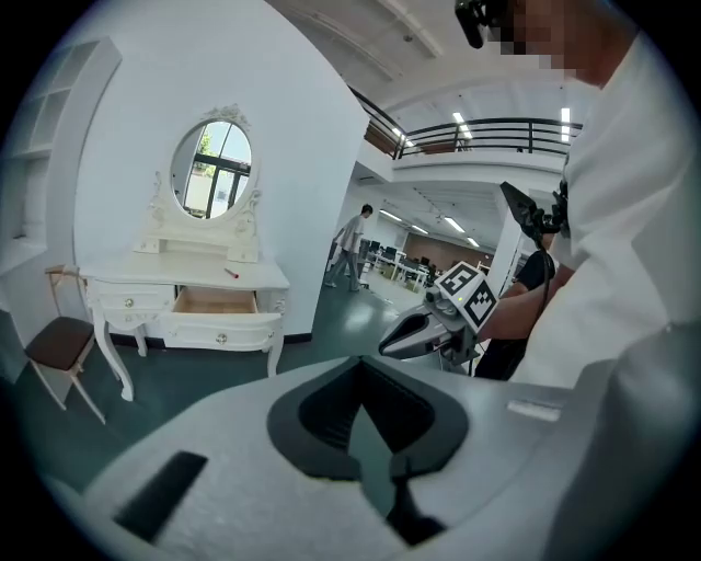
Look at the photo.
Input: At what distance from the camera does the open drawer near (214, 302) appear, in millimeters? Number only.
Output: 630
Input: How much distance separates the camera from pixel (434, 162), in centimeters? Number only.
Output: 266.6
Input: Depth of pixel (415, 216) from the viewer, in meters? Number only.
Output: 4.648
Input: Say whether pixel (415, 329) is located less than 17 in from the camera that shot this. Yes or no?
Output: yes
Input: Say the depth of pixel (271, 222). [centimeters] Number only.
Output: 100.8
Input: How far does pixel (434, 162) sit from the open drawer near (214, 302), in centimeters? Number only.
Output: 384.5
